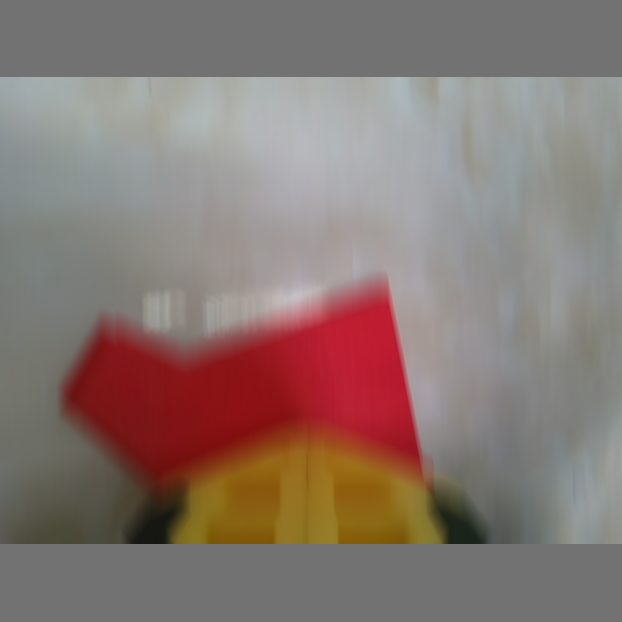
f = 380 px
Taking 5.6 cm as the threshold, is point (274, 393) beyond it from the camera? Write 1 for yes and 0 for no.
1
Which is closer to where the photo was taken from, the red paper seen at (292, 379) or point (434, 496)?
Point (434, 496).
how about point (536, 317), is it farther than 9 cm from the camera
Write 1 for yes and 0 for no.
1
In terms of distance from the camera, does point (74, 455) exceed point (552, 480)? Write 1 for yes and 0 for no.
0
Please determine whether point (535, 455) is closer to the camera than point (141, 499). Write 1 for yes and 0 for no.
0
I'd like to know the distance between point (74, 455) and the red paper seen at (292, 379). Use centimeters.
Roughly 4.6 cm.
